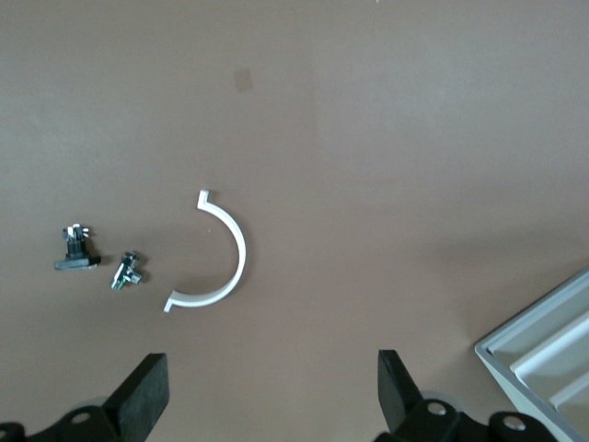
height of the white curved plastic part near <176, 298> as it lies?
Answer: ~0.7 inches
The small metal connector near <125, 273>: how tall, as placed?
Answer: ~0.7 inches
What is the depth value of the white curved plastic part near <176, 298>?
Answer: ~21.3 inches
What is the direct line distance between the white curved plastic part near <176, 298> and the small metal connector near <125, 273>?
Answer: ~3.3 inches
